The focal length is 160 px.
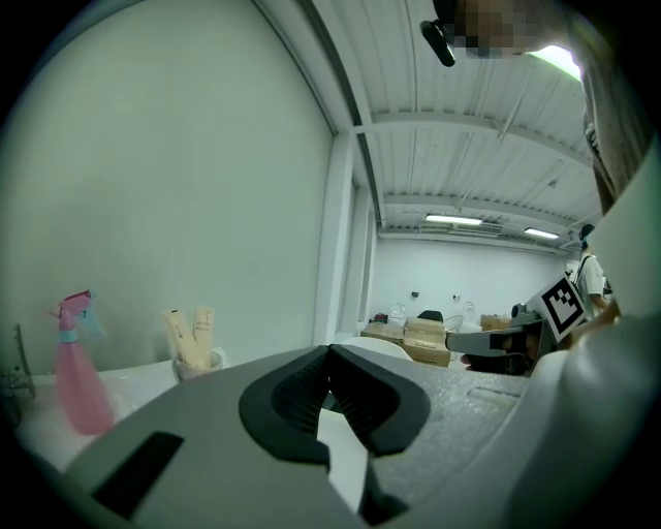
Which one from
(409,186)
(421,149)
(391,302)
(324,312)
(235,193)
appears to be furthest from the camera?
(391,302)

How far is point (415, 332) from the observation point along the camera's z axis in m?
1.84

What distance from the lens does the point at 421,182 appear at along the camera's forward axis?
7.699 ft

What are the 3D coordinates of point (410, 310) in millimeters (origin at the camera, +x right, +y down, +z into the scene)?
(2087, 1191, 3794)

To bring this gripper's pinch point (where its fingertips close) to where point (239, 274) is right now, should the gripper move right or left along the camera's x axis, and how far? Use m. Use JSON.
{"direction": "left", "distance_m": 0.403}

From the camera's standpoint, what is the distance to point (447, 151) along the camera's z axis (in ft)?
5.18

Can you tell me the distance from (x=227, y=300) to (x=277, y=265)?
341mm

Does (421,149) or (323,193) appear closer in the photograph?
(323,193)

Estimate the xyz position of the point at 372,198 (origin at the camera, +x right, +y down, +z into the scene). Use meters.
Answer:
(0.808, -1.333, 2.914)

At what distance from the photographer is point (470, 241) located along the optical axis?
10.743 ft

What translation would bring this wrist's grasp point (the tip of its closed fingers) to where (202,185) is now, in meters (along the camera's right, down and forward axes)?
(-0.454, -0.332, 0.304)

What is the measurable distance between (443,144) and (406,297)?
136.98 inches

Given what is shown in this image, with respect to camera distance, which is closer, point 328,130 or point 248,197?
point 248,197

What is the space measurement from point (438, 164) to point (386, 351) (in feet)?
8.79

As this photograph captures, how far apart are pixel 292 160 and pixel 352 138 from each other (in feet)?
3.44

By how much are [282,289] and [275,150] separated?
799 mm

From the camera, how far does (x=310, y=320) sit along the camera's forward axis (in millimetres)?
1132

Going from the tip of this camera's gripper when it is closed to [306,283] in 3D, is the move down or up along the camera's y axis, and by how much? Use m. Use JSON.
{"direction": "down", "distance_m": 0.081}

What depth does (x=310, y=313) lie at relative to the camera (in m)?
1.14

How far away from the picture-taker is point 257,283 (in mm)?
710

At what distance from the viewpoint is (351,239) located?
2.26m

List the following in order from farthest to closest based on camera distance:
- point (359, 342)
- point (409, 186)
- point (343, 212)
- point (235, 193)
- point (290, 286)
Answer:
point (409, 186), point (359, 342), point (343, 212), point (290, 286), point (235, 193)

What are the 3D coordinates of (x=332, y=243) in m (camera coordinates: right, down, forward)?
(0.002, -0.172, 1.190)

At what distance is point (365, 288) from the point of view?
2.85 metres

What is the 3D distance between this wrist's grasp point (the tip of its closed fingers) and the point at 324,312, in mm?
1044

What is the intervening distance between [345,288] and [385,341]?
0.89 metres

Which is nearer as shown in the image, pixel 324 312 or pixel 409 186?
pixel 324 312
